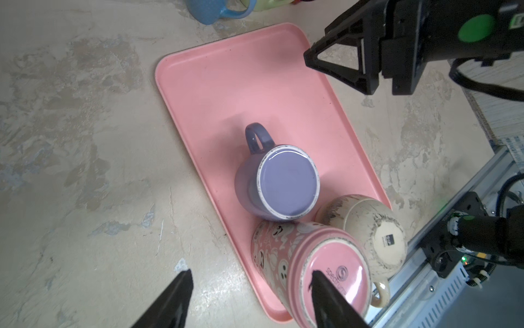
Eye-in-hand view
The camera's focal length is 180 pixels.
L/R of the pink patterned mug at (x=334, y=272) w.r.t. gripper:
Right.
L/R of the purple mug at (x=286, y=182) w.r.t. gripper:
Right.
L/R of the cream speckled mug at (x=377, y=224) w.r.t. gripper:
Right.
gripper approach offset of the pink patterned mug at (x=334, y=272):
39 millimetres.
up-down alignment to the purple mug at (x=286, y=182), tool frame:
21 millimetres down.
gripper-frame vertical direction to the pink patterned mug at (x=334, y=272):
Down.
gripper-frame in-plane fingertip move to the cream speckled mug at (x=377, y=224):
147 millimetres to the right, 71 millimetres down.
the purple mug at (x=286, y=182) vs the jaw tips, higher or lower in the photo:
Higher.
